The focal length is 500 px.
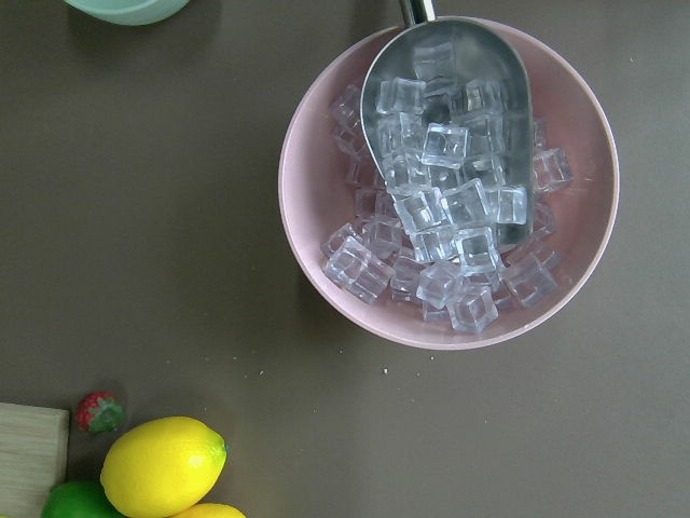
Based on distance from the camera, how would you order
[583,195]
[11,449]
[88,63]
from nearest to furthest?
[583,195], [11,449], [88,63]

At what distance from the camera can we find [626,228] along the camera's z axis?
1.242ft

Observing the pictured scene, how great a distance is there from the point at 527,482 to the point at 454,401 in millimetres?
80

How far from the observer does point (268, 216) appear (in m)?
0.404

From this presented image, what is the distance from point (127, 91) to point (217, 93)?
7.8cm

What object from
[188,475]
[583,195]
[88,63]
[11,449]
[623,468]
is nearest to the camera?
[583,195]

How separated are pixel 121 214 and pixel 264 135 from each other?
13.7cm

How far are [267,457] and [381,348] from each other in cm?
12.5

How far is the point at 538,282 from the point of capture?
306 mm

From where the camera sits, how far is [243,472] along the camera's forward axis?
0.396m

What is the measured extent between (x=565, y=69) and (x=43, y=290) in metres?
0.427

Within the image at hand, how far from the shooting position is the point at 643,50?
0.384 metres

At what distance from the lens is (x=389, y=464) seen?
38.5cm

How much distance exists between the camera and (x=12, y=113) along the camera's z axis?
16.90 inches

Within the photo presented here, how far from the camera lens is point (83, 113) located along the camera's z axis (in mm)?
423

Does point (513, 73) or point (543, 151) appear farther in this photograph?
point (543, 151)

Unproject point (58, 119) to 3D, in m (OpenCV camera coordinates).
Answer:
(-0.246, -0.118, 0.425)

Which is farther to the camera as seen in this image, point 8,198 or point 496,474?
point 8,198

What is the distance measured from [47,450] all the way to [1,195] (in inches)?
8.54

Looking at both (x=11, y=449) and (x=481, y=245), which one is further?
(x=11, y=449)

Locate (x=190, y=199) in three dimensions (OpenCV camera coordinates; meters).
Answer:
(-0.129, -0.048, 0.411)

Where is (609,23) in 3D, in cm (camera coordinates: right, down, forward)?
(20.5, -18.3, 38.8)

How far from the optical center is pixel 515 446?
1.239 feet
